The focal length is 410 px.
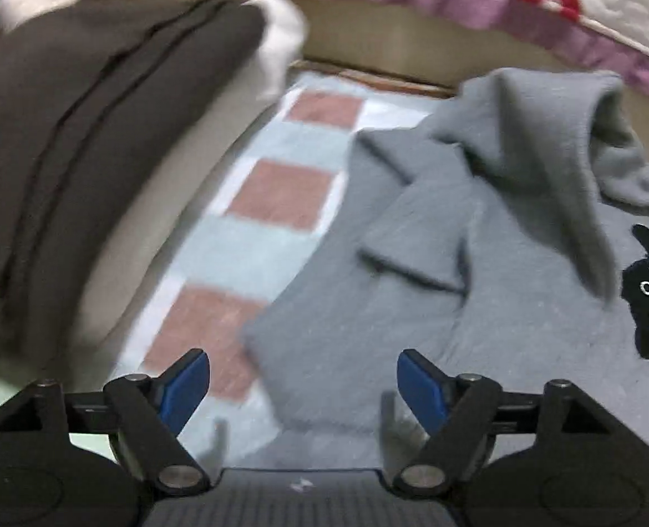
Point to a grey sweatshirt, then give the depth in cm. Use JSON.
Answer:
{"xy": [477, 262], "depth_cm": 27.1}

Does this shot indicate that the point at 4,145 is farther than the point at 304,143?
No

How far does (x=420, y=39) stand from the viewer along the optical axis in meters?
0.409

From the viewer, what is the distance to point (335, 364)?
231mm

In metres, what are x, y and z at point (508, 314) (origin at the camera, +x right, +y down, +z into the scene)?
(0.119, 0.032, 0.248)

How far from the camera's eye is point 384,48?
42.9cm

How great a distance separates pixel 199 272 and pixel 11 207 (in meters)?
0.133

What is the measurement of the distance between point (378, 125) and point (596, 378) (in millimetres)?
294

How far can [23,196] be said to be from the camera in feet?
0.516

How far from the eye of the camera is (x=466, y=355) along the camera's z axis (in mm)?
232

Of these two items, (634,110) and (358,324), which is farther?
(634,110)

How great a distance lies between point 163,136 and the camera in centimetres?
20.8

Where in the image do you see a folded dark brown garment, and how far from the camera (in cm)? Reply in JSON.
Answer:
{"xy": [34, 177], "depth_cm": 16.2}

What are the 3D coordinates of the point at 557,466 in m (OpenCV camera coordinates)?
(0.042, 0.035, 0.058)

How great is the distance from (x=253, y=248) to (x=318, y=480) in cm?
23.1

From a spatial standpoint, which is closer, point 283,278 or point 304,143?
point 283,278

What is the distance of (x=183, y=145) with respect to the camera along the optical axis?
237mm

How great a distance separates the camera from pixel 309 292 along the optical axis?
10.37 inches

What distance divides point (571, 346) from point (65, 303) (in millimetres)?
291

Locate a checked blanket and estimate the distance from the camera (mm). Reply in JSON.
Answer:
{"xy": [206, 249], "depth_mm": 278}
